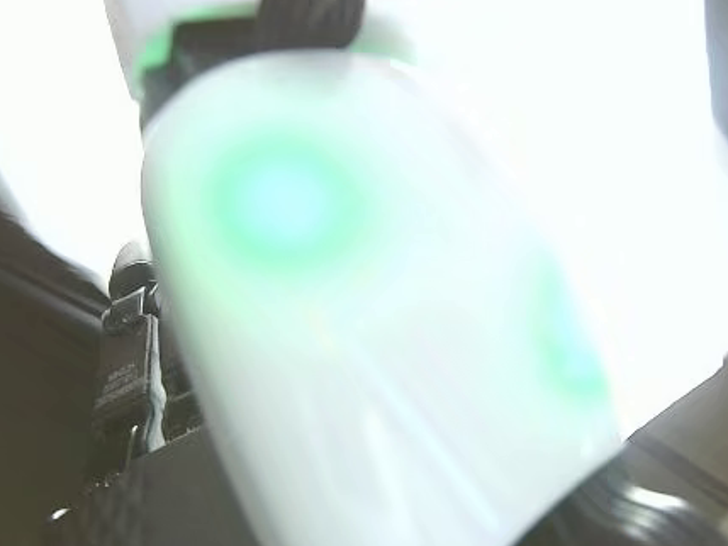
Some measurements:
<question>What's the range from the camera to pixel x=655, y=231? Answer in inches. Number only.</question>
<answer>20.8</answer>
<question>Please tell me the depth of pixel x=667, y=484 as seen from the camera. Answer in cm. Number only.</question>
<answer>182.4</answer>
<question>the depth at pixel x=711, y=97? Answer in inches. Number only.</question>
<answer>19.6</answer>
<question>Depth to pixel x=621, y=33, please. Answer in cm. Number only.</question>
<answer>44.3</answer>
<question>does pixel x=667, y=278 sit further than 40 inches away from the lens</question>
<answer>No</answer>
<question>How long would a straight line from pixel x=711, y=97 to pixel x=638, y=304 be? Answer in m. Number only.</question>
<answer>0.206</answer>
